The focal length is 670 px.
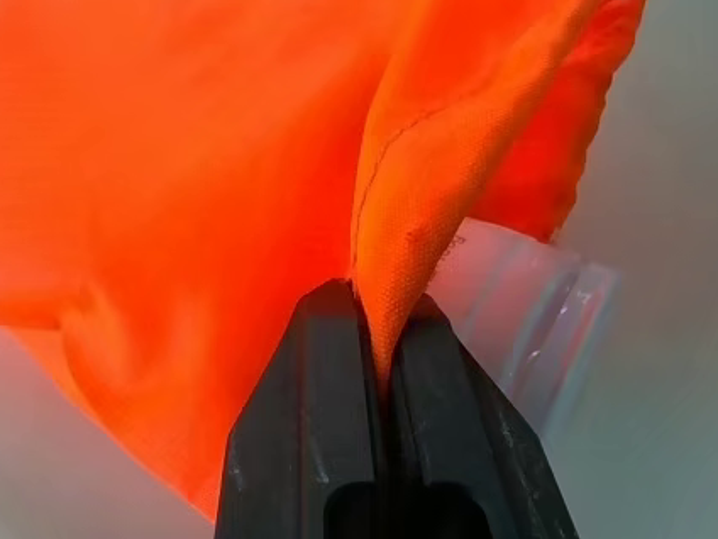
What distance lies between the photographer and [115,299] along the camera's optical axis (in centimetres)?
11.0

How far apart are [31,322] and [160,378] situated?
0.035m

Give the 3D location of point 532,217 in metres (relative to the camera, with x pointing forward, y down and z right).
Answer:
(0.125, -0.010, 0.031)

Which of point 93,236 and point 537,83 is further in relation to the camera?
point 93,236

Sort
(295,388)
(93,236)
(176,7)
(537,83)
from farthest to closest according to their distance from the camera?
1. (176,7)
2. (93,236)
3. (537,83)
4. (295,388)

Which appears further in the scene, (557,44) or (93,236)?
(93,236)

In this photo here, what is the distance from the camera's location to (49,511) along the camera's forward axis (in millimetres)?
125

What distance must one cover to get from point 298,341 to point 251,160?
5.2 centimetres

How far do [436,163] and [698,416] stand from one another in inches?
2.51

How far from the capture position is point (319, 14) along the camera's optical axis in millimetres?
153

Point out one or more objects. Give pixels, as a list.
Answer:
- pouch (146, 161)

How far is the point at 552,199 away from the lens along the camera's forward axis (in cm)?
12.8

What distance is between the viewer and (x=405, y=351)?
0.073 metres

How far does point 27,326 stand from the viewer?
0.409 feet

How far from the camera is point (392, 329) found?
0.077 meters

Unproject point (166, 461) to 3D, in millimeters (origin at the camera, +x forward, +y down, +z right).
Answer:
(106, 31, -31)

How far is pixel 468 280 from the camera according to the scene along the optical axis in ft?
0.326
